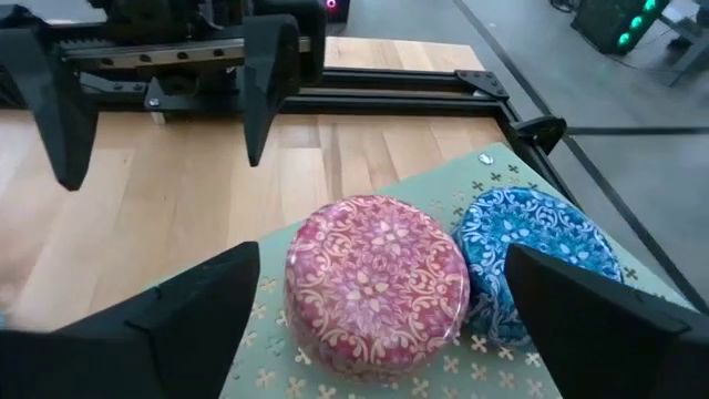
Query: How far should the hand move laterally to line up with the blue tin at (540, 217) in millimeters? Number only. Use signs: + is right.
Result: 66
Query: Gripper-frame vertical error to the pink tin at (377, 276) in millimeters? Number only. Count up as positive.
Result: -8
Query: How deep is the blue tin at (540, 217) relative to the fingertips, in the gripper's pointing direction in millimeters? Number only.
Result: 40
